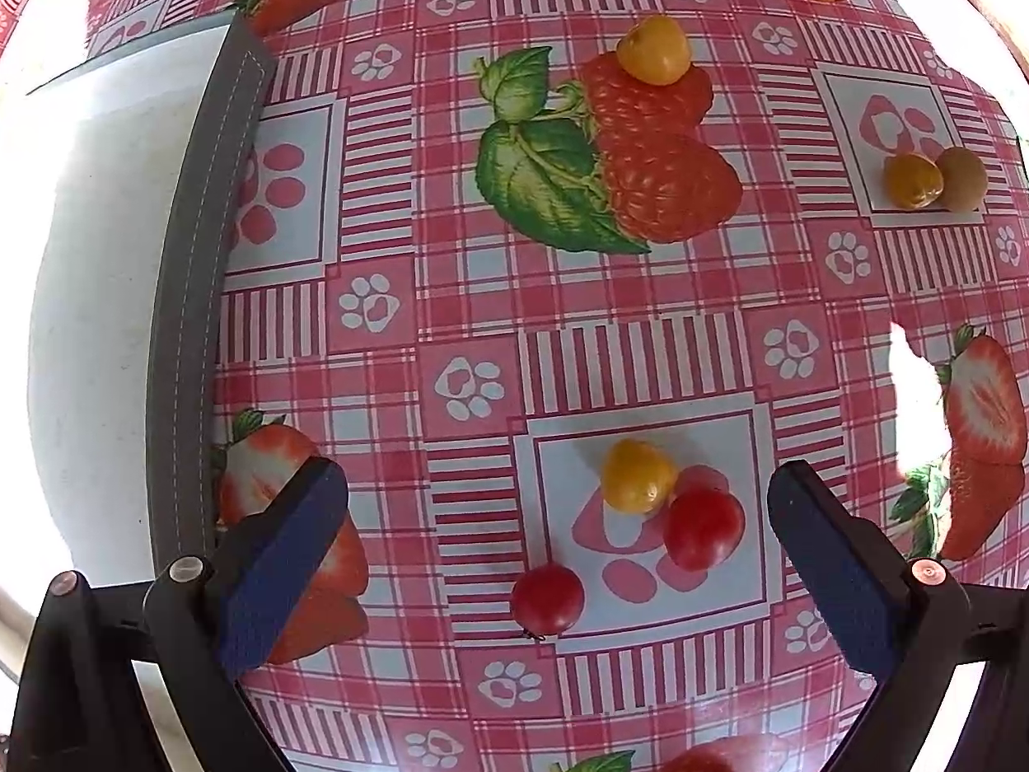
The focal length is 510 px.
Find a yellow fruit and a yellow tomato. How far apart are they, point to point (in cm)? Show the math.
Yellow fruit: at (654, 50), depth ≈ 14.4 cm
Yellow tomato: at (636, 476), depth ≈ 12.4 cm
Offset across the image ≈ 12.6 cm
Depth offset = 14.4 − 12.4 = 2.0 cm
Straight-line distance = √(offset across the image² + depth offset²) = √(12.6² + 2.0²) = 12.8 cm
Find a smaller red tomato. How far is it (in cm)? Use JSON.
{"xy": [547, 597], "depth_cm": 11.7}
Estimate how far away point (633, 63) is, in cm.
14.9
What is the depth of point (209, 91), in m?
0.122
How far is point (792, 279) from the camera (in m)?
0.148
